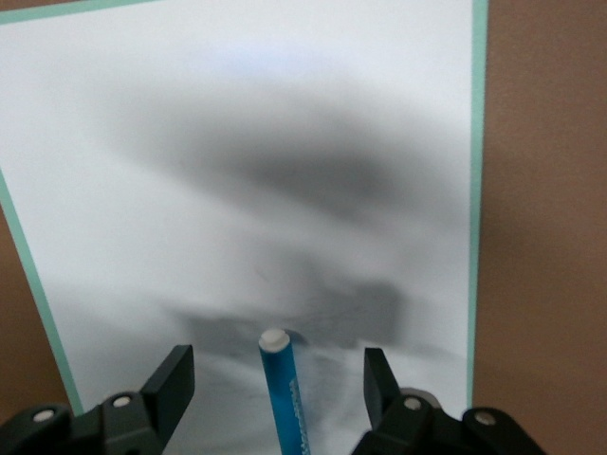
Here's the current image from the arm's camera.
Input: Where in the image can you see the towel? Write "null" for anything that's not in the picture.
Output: null
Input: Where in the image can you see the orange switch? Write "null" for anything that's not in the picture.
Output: null
Input: Give a pixel on a blue marker, and its distance along the optical axis in mm. Write "null" for anything that's not in the picture.
Output: (283, 394), 178 mm
Input: Calculate the distance from the spot at (142, 345) to the spot at (4, 171). Measure in mm. A rough figure will do. Tell me briefly.
Output: 106 mm
Input: what is distance between the spot at (417, 103) and the spot at (466, 248)
Measure in mm. A rough figure will do. Tell me briefly.
Output: Somewhere around 68 mm.
